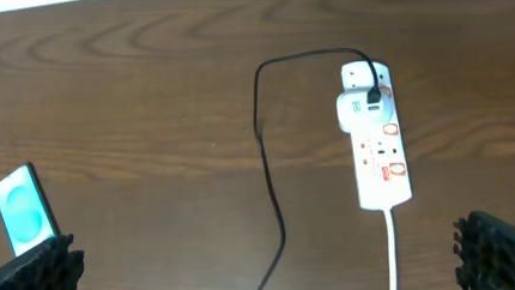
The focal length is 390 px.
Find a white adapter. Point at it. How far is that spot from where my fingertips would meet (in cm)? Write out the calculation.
Where the fingertips would meet: pixel (250, 255), depth ~ 9.5 cm
White adapter: pixel (368, 120), depth ~ 50.1 cm
Forward = object depth - fingertip depth = 50.1 - 9.5 = 40.6 cm
Right of the fingertips ~ 15.1 cm
Down from the fingertips ~ -2.5 cm
Distance = sqrt(forward**2 + right**2 + down**2) = sqrt(40.6**2 + 15.1**2 + (-2.5)**2) = 43.4 cm
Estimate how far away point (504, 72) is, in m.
0.552
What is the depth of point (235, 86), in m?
0.618
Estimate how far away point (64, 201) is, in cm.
60.4
